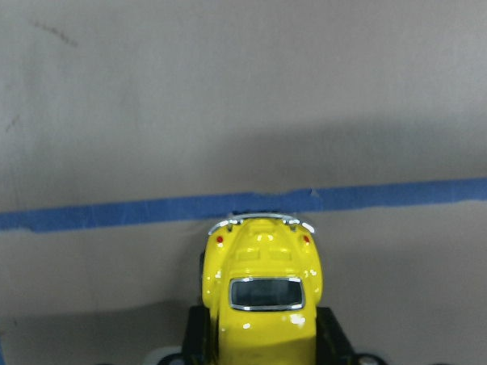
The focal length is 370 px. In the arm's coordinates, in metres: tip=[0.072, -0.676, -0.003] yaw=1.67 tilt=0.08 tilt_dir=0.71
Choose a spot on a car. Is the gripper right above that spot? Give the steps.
Car: at (262, 270)
Where the gripper would land: (257, 320)
Gap right in the picture ≈ -0.001 m
Gap up in the picture ≈ 0.036 m
Picture right, in the arm's axes = (cos(yaw), sin(yaw)) = (cos(1.67), sin(1.67)) = (-0.099, 0.995)
Picture up, in the arm's axes = (-sin(yaw), cos(yaw)) = (-0.995, -0.099)
Move = gap right × picture right + gap up × picture up = -0.001 × (-0.099, 0.995) + 0.036 × (-0.995, -0.099) = (-0.036, -0.005) m
New position = tip + move = (0.072, -0.676) + (-0.036, -0.005) = (0.036, -0.681) m
Distance to move = √((-0.036)² + (-0.005)²) = 0.036 m
Lined up (within 0.02 m)? 0.036 ≥ 0.02, so no
